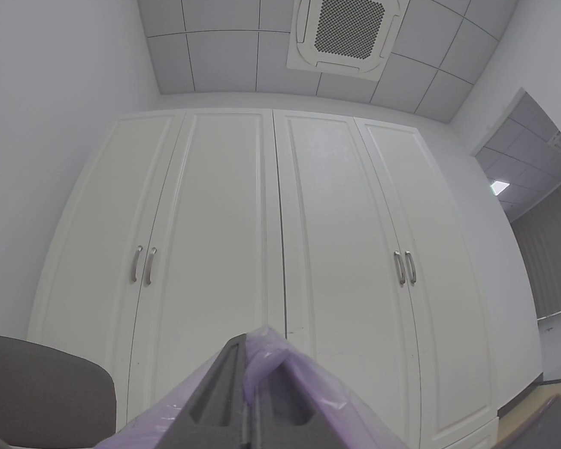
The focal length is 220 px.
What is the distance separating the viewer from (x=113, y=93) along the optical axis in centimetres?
103.7

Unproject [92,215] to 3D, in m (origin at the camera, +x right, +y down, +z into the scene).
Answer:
(-0.633, -0.032, 0.592)

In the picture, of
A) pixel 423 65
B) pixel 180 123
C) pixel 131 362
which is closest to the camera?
pixel 131 362

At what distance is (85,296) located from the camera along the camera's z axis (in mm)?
474

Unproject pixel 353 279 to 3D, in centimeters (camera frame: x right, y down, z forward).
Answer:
(21.4, 15.8, 63.5)

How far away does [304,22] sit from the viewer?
4.610 feet

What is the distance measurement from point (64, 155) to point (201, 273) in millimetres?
871

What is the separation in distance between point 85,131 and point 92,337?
1018mm

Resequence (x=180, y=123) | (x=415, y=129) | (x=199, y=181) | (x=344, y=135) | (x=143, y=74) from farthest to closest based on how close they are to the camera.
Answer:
(x=143, y=74), (x=415, y=129), (x=344, y=135), (x=180, y=123), (x=199, y=181)

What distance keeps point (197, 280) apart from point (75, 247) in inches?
17.26

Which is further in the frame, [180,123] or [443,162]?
[443,162]

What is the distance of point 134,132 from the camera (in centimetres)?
79.6

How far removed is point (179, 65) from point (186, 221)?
73.46 inches

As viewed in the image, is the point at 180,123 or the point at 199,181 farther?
the point at 180,123

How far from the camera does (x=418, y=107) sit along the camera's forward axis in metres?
2.177

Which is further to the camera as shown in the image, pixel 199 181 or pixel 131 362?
pixel 199 181

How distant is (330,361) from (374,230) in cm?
43.0

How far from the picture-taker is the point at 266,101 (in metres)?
1.976

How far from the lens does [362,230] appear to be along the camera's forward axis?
2.358 ft

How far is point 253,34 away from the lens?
1.493m

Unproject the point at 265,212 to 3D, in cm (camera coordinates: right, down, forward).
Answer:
(-4.8, -3.9, 69.5)

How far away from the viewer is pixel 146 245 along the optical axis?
1.909ft

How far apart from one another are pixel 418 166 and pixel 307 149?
526 millimetres
